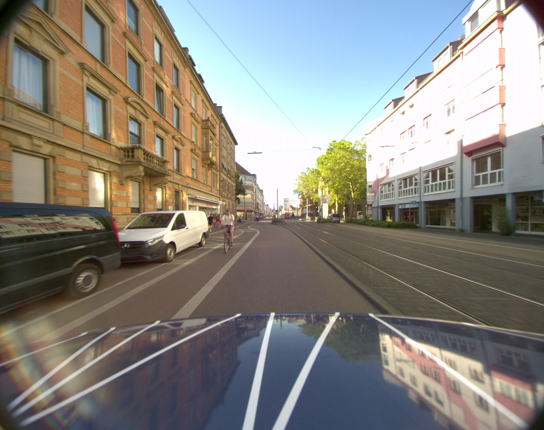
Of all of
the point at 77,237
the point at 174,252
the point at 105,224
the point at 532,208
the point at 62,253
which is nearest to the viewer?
the point at 62,253

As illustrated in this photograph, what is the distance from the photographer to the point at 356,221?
35.2 m

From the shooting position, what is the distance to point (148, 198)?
12.6 m

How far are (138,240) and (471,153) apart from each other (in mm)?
23347

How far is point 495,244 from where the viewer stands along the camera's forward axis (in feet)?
37.7

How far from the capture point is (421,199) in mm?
21419

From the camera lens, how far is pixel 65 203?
7.63m

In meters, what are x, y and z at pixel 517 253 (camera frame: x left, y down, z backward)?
(-10.98, 1.65, -8.57)

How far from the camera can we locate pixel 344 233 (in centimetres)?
1598

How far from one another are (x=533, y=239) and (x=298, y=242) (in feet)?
52.3

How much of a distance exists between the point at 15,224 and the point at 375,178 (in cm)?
3580

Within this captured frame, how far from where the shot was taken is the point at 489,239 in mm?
13854

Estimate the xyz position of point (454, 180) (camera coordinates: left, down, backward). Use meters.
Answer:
(-16.73, -3.34, -17.63)

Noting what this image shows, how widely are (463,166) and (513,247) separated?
9023 mm

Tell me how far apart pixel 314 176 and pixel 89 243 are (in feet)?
165

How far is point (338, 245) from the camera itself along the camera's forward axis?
9.92 metres

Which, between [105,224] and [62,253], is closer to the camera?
[62,253]

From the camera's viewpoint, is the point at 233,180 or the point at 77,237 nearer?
the point at 77,237

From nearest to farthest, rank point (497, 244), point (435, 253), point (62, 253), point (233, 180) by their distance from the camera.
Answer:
point (62, 253) < point (435, 253) < point (497, 244) < point (233, 180)

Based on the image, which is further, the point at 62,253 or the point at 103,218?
the point at 103,218

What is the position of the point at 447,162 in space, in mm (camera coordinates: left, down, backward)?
(-16620, -5201, -18184)

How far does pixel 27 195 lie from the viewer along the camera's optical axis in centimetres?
667

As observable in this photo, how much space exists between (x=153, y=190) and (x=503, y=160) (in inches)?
971
